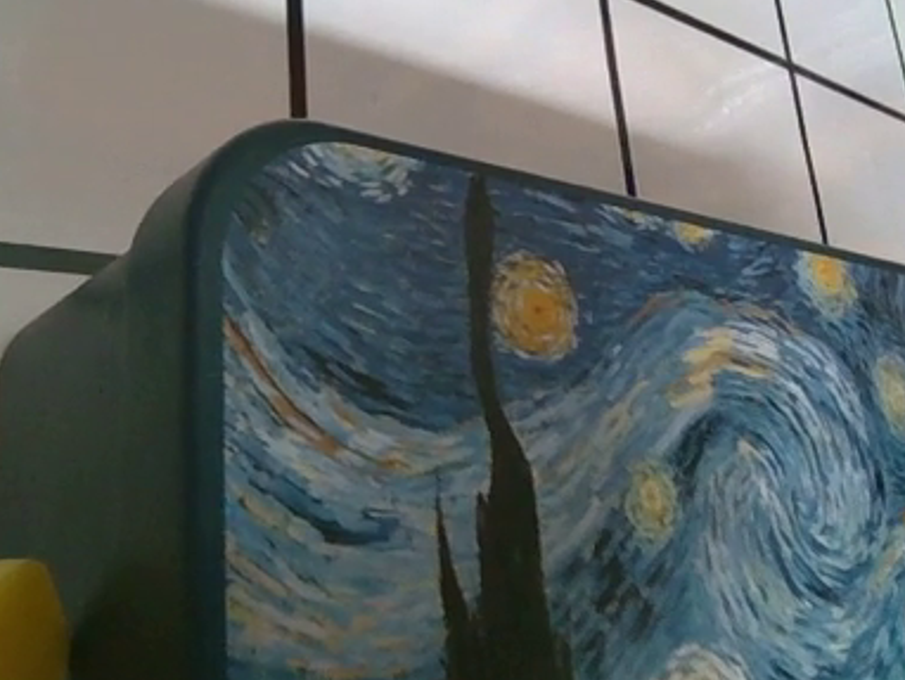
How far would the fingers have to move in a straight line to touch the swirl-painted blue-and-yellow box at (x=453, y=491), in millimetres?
14 mm.

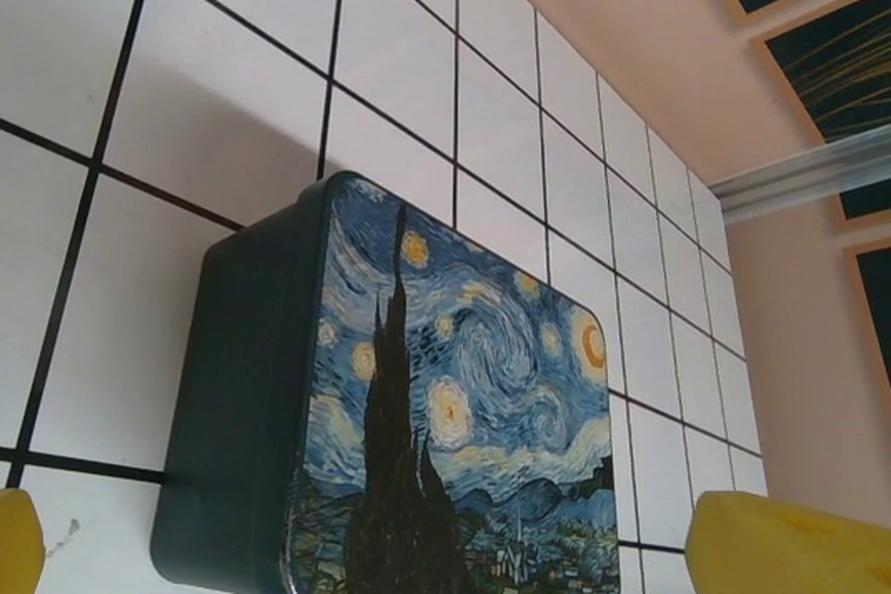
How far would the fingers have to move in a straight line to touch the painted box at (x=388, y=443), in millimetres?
100 mm.

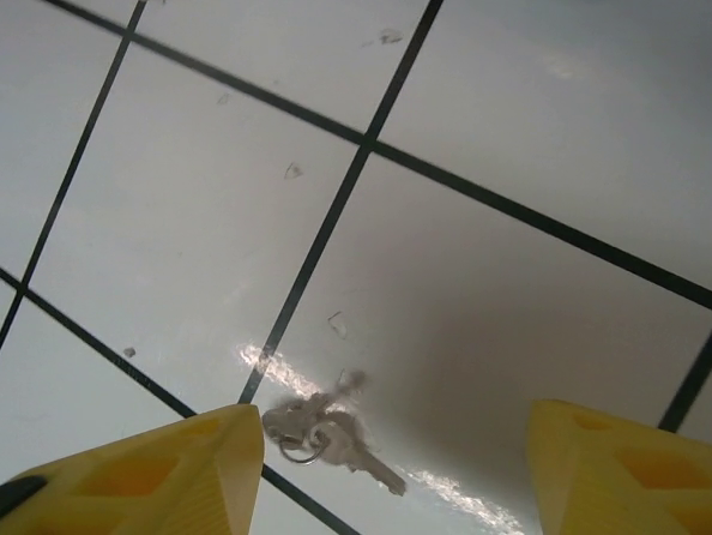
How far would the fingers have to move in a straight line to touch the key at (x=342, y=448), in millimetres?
47 mm.

